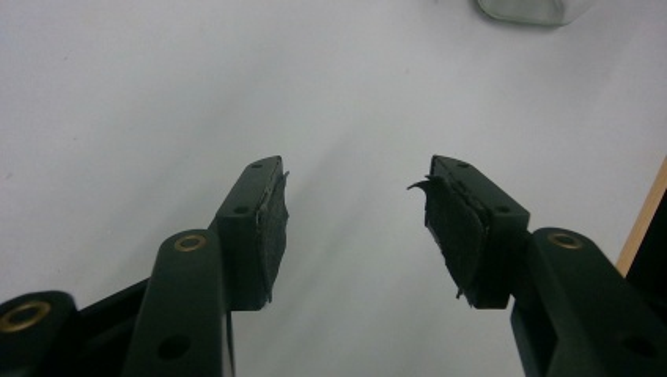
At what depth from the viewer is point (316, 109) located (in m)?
0.181

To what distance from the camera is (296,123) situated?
0.177 m

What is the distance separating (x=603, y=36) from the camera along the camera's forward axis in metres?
0.232

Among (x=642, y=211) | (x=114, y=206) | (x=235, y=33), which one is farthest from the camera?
(x=642, y=211)

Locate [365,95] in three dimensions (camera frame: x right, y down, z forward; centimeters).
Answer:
(1.9, -5.1, 18.8)

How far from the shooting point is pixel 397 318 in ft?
0.543

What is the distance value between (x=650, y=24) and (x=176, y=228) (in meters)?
0.339

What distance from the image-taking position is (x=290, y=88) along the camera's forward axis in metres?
0.180

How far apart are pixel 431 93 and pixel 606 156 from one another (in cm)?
12.0

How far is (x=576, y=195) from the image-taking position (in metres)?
0.201

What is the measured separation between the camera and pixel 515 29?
21.9cm

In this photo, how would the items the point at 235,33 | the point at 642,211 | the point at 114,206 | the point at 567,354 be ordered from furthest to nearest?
the point at 642,211, the point at 235,33, the point at 114,206, the point at 567,354

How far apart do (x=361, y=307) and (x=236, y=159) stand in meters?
0.094

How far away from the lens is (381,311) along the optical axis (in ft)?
0.540

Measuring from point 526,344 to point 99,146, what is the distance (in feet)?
0.586

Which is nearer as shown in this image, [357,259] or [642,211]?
[357,259]

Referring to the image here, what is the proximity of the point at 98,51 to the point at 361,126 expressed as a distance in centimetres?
13.6

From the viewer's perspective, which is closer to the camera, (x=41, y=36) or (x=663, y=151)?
(x=41, y=36)

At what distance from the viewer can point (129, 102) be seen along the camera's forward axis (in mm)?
163

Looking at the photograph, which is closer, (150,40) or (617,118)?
(150,40)

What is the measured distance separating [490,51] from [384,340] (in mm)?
182

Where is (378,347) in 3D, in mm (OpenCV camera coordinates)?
(22, 76, 160)

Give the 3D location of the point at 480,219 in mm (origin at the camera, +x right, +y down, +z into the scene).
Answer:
(34, 7, 78)
